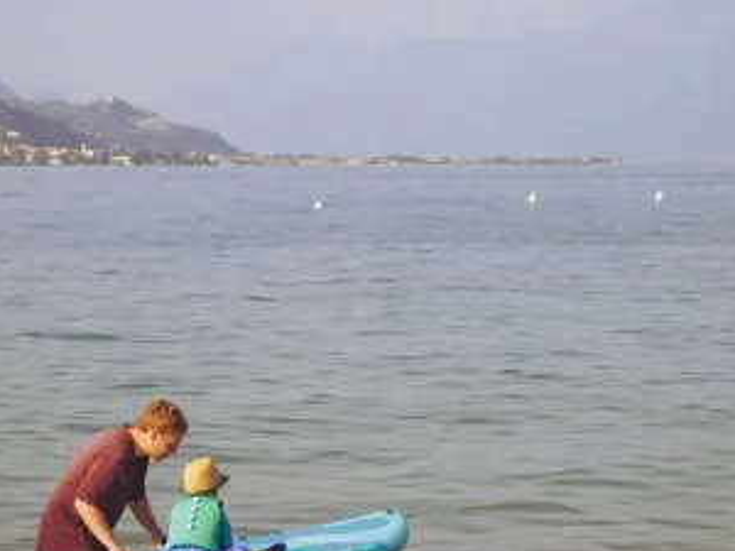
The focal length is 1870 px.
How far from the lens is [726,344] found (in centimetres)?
3399

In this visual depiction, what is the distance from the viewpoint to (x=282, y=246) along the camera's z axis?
7610 centimetres

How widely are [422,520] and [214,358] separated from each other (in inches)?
603

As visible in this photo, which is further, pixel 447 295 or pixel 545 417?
pixel 447 295

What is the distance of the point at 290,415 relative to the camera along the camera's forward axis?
81.1 feet

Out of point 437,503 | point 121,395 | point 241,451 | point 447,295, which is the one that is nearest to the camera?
point 437,503

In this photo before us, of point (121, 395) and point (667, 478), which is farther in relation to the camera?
point (121, 395)

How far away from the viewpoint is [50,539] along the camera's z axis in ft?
44.1

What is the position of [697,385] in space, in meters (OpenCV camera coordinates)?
(4.85, 1.62, 27.74)

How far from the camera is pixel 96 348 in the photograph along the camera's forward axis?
33.9 meters

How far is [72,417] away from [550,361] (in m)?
9.92

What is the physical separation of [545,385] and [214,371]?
18.5 feet

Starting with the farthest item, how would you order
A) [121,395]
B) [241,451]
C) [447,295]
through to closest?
[447,295] > [121,395] > [241,451]

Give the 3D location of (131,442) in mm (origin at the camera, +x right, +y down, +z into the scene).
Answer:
(-1663, 1172, 13103)

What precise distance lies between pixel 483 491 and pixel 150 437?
6.84 meters

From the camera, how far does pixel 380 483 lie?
63.6 ft

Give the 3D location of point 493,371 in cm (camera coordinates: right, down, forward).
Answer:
(201, 153, 2998)

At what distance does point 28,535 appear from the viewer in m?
16.5

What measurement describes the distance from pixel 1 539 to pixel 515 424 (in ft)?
29.8

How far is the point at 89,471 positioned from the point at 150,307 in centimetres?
3143

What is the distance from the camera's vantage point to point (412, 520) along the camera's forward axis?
17271mm

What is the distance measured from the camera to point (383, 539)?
596 inches

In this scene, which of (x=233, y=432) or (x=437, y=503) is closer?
(x=437, y=503)
